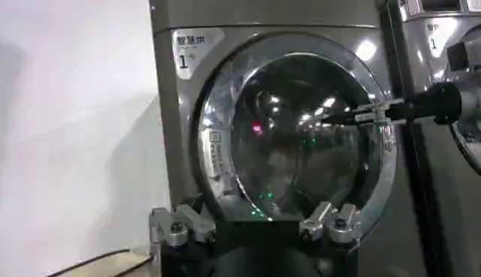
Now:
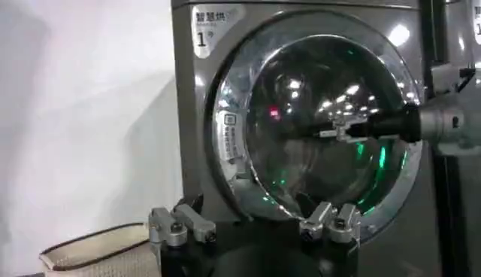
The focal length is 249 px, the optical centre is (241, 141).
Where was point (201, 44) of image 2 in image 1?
[183, 66]
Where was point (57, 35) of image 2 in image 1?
[34, 62]
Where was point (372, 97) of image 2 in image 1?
[347, 108]
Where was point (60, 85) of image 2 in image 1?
[37, 112]
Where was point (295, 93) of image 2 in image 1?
[275, 109]
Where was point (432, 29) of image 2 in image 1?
[394, 46]
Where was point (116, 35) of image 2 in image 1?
[96, 61]
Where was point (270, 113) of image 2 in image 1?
[253, 128]
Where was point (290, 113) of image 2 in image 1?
[272, 127]
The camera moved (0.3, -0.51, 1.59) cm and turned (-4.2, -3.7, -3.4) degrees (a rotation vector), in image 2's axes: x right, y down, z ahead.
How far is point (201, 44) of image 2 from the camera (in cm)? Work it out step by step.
In image 1: (183, 66)
Lens distortion: small
Without the rotation = (183, 66) rotated by (4.2, 3.7, 3.4) degrees = (204, 44)
Disparity in x = 204 - 201 = 3 px, too small to triangulate
Depth by eye ≈ 56.8 cm
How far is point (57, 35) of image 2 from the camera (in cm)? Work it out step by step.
In image 1: (34, 62)
Lens distortion: small
Without the rotation = (34, 62) rotated by (4.2, 3.7, 3.4) degrees = (60, 34)
Disparity in x = 60 - 57 = 3 px, too small to triangulate
Depth by eye ≈ 126.7 cm
